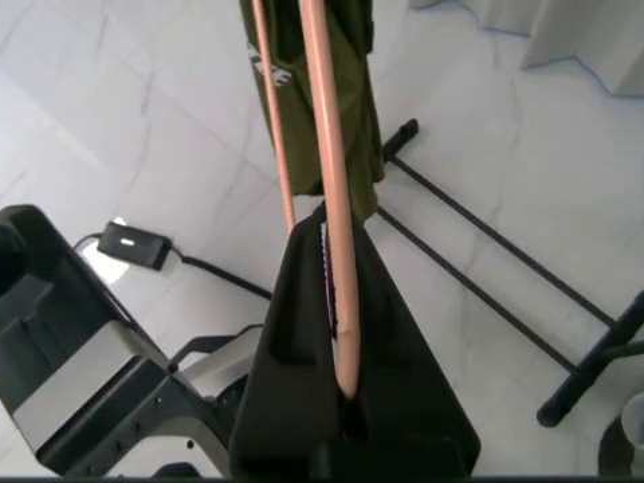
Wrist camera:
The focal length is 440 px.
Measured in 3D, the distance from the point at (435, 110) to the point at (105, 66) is 1.20 m.
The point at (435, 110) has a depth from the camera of 1.30 m.
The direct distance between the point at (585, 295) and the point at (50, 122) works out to 1.77 m.
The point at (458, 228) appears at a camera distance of 1.17 m.
